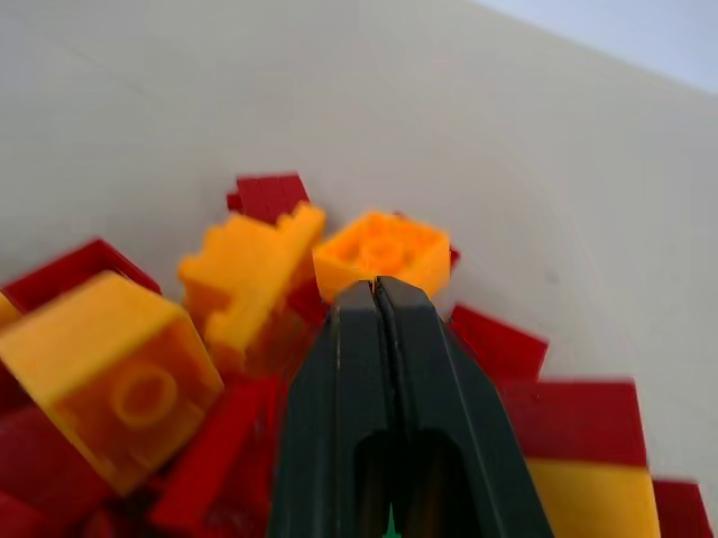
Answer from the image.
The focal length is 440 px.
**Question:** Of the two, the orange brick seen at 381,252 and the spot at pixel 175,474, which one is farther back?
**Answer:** The orange brick seen at 381,252.

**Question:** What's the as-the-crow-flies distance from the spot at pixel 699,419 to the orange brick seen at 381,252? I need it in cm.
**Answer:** Approximately 12.9 centimeters.

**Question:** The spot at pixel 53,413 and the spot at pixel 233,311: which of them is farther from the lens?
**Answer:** The spot at pixel 233,311.

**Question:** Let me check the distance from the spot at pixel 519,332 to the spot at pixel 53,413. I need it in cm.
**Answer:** Approximately 13.2 centimeters.

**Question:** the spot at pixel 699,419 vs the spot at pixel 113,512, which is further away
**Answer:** The spot at pixel 699,419.

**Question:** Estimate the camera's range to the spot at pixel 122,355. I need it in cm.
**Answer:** Approximately 10.0 centimeters.

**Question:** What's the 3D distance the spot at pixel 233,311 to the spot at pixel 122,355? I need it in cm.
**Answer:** Approximately 3.7 centimeters.

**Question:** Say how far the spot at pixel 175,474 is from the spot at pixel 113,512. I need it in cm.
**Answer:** Approximately 1.6 centimeters.

